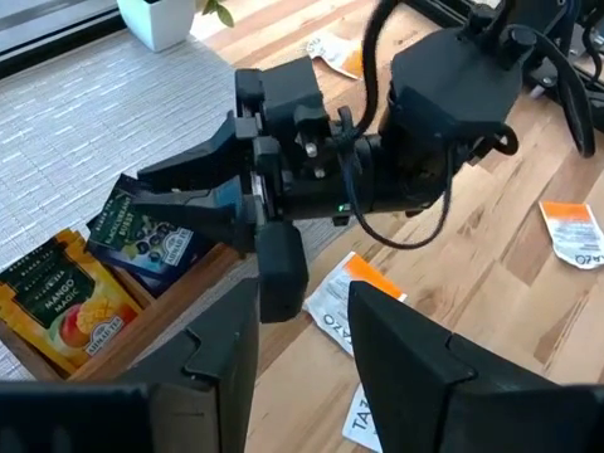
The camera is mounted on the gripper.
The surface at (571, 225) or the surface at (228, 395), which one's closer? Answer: surface at (228, 395)
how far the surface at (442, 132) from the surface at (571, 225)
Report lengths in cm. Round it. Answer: 36
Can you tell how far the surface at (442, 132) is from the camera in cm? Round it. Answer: 21
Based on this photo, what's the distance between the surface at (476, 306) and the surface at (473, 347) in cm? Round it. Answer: 36
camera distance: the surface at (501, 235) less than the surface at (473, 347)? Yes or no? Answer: no
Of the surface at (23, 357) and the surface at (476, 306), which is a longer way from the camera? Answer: surface at (476, 306)
